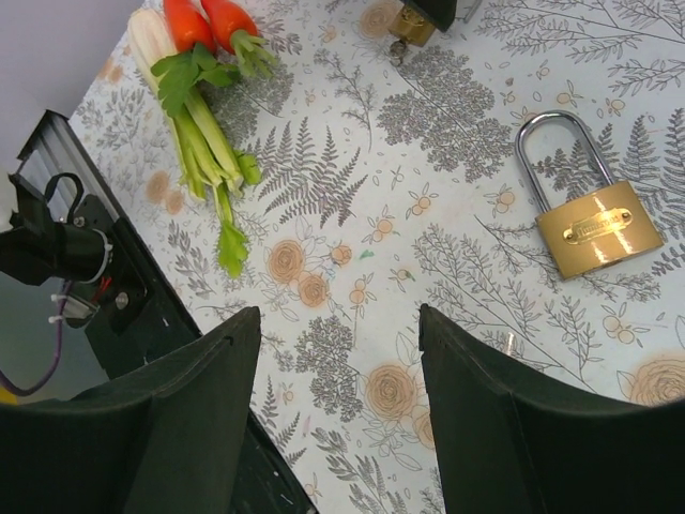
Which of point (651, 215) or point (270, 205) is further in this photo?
point (270, 205)

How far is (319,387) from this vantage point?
0.341 m

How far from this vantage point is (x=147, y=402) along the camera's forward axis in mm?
66

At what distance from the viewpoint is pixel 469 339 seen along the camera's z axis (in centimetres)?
11.1

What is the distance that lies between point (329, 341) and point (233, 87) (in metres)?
0.300

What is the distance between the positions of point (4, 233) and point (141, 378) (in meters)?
0.394

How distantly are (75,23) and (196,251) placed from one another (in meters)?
0.429

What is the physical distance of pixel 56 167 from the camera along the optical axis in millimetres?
613

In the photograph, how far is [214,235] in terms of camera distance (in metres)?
0.430

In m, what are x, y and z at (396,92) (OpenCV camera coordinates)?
(0.046, -0.145, 0.359)

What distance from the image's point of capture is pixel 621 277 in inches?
10.12

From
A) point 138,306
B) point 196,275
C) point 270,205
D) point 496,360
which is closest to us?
point 496,360

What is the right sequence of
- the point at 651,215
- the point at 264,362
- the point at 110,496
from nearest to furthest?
the point at 110,496
the point at 651,215
the point at 264,362

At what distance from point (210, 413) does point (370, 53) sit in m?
0.367

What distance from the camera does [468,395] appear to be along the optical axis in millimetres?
92

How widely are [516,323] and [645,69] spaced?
18.7 cm

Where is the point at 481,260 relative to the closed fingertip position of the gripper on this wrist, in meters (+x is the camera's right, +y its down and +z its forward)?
(0.100, -0.020, 0.150)

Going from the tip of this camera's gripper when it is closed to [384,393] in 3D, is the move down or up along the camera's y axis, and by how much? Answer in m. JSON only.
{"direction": "down", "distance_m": 0.080}

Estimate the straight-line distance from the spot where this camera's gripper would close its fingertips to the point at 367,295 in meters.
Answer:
0.189

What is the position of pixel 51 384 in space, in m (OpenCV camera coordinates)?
(-0.363, 0.154, 0.519)

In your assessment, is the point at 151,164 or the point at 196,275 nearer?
the point at 196,275

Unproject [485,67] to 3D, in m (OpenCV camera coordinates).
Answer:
(0.111, -0.151, 0.325)

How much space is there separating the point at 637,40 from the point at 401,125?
0.168 m

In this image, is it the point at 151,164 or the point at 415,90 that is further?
the point at 151,164

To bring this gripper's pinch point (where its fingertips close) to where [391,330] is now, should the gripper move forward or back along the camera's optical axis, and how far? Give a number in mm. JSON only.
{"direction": "forward", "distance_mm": 172}

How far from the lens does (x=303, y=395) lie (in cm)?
34.6

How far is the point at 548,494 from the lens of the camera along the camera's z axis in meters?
0.061
